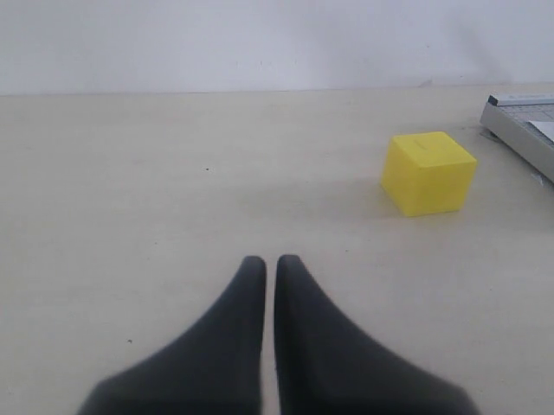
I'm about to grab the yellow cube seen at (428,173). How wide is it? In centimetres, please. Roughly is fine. ~9 centimetres.
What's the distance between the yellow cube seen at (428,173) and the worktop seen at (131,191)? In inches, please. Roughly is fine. ~12 inches.
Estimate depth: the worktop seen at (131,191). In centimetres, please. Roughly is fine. ~44 centimetres.
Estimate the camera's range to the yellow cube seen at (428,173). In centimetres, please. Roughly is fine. ~40 centimetres.
